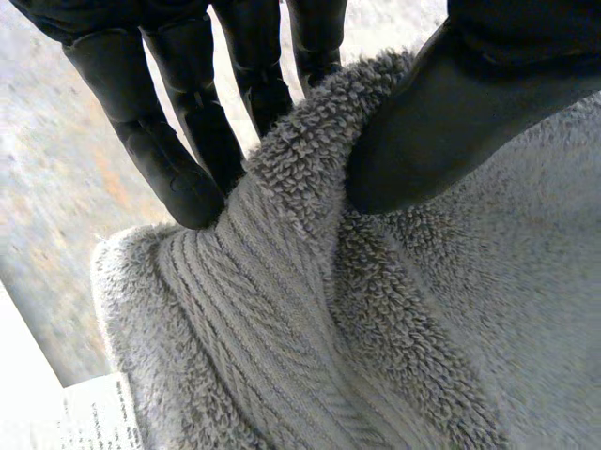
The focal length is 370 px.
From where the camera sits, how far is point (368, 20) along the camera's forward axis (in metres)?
0.771
